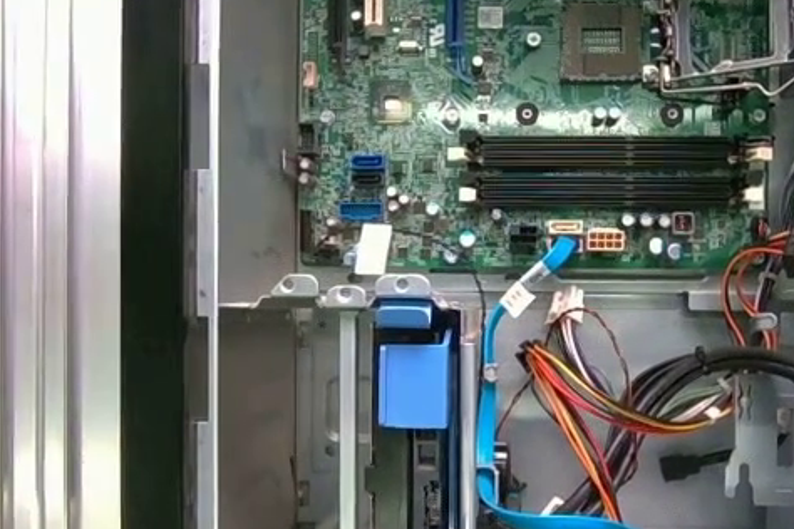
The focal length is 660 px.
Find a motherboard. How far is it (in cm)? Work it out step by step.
Location: (518, 81)
Endpoints: (298, 82), (765, 88)
Size in the image = √((765 − 298)² + (88 − 82)²) = 467 px
Actual size ≈ 24.0 cm
Distance from the camera = focal length × actual size / size in the image = 660 × 24.0 / 467 = 33.9 cm
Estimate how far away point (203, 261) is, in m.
0.202
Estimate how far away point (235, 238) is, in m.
0.274
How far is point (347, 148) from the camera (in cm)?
35.2
